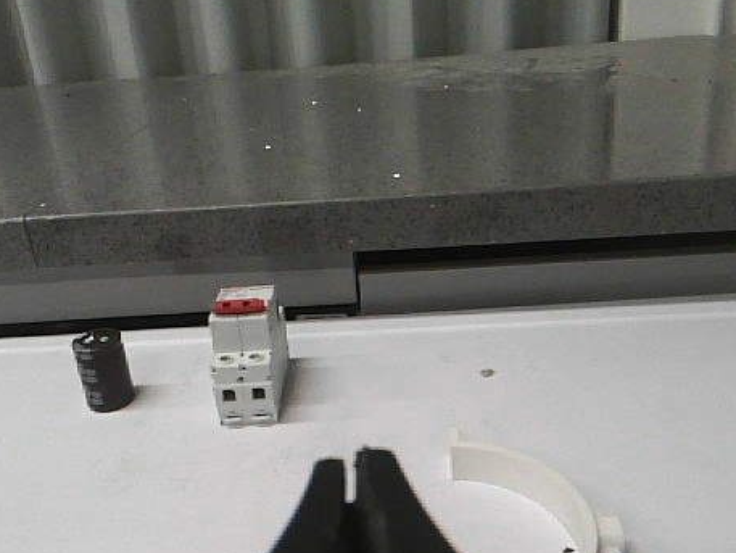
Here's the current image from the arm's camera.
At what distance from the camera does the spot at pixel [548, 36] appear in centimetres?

~108.6cm.

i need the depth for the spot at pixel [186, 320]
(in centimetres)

~59.9cm.

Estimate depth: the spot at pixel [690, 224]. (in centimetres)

~55.1cm.

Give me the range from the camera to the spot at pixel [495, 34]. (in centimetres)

~105.1cm.

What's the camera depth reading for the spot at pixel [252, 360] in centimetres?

~46.1cm.

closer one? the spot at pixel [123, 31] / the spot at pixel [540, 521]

The spot at pixel [540, 521].

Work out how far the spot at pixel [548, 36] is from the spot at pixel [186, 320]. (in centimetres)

~71.2cm.

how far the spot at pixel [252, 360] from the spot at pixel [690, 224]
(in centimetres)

~31.2cm.

